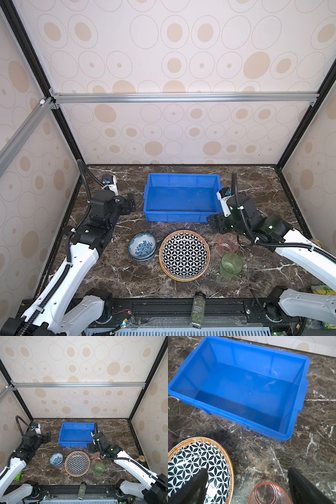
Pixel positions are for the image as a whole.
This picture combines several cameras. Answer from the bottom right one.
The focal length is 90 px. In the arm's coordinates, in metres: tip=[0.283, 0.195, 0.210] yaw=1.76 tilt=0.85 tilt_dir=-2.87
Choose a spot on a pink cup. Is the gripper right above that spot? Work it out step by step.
Pink cup: at (269, 493)
Going straight down, the gripper lands at: (253, 464)
Gap right in the image ≈ 0.041 m
Gap up in the image ≈ -0.068 m
Image right, in the arm's axes = (cos(yaw), sin(yaw)) = (cos(1.76), sin(1.76)) = (-0.188, 0.982)
Image up, in the arm's axes = (-sin(yaw), cos(yaw)) = (-0.982, -0.188)
Move = gap right · image right + gap up · image up = 0.041 · (-0.188, 0.982) + (-0.068) · (-0.982, -0.188) = (0.059, 0.053) m
Target = tip + move = (0.283, 0.195) + (0.059, 0.053) = (0.342, 0.248) m
Length of the move = √(0.059² + 0.053²) = 0.079 m
Lined up (within 0.02 m)? 0.079 ≥ 0.02, so no
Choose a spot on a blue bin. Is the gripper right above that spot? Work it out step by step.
Blue bin: at (244, 355)
Going straight down, the gripper lands at: (253, 464)
Gap right in the image ≈ -0.019 m
Gap up in the image ≈ 0.337 m
Image right, in the arm's axes = (cos(yaw), sin(yaw)) = (cos(1.76), sin(1.76)) = (-0.188, 0.982)
Image up, in the arm's axes = (-sin(yaw), cos(yaw)) = (-0.982, -0.188)
Move = gap right · image right + gap up · image up = -0.019 · (-0.188, 0.982) + 0.337 · (-0.982, -0.188) = (-0.327, -0.082) m
Target = tip + move = (0.283, 0.195) + (-0.327, -0.082) = (-0.044, 0.113) m
Length of the move = √((-0.327)² + (-0.082)²) = 0.337 m
Lined up (within 0.02 m)? 0.337 ≥ 0.02, so no
